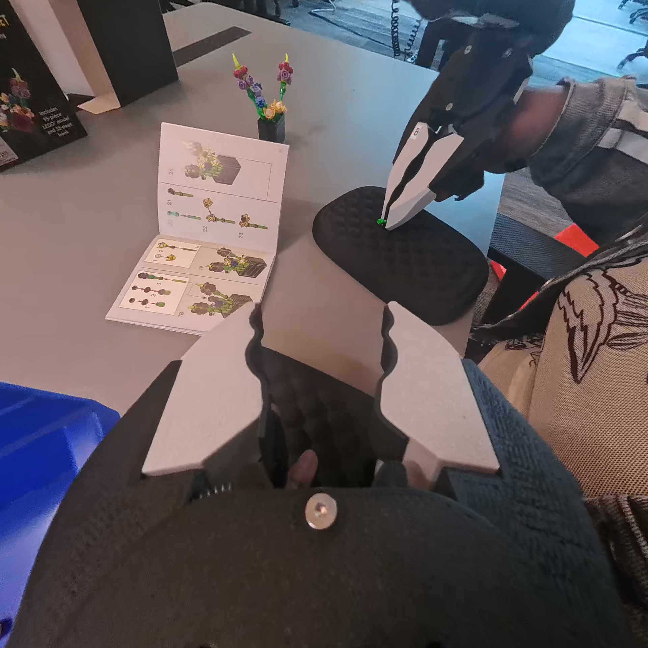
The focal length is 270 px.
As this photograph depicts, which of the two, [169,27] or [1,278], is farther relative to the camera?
[169,27]

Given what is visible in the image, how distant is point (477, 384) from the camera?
8.0 centimetres

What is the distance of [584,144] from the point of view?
0.698 ft

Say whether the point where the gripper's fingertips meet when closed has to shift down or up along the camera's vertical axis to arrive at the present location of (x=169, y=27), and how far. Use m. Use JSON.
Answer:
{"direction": "up", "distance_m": 0.582}

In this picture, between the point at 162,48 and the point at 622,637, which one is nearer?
the point at 622,637

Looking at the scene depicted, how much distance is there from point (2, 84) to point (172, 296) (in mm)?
283

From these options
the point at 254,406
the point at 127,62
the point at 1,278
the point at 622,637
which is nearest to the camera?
the point at 622,637

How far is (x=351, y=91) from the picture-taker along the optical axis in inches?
19.14

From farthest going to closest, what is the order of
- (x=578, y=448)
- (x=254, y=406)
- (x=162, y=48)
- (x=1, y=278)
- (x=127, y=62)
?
(x=162, y=48) → (x=127, y=62) → (x=1, y=278) → (x=578, y=448) → (x=254, y=406)

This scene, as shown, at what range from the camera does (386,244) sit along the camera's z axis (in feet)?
0.90

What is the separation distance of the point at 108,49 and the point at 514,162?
49.2 cm

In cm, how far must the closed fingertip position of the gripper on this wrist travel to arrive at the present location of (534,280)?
38.7

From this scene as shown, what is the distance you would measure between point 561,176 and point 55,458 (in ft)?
1.37

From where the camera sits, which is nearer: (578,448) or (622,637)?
(622,637)

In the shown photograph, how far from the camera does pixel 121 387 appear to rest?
0.656ft

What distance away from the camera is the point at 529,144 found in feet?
0.75

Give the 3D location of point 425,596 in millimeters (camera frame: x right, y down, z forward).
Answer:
(15, 40, 40)

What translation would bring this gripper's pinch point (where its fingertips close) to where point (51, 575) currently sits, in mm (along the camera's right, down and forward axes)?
(-45, 51, -99)

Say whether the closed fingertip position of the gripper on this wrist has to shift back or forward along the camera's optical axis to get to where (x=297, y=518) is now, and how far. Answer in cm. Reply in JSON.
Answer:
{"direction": "back", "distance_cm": 9.5}

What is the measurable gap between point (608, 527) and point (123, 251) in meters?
0.38

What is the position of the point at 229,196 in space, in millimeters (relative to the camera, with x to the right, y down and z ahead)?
(-91, -123, 262)

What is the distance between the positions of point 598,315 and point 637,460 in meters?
0.08

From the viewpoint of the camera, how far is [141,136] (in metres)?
0.36

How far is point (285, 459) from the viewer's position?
0.17 meters

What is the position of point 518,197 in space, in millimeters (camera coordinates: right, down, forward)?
(1135, -739, 1586)

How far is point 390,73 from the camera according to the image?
0.54 meters

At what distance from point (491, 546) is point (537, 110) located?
0.30 m
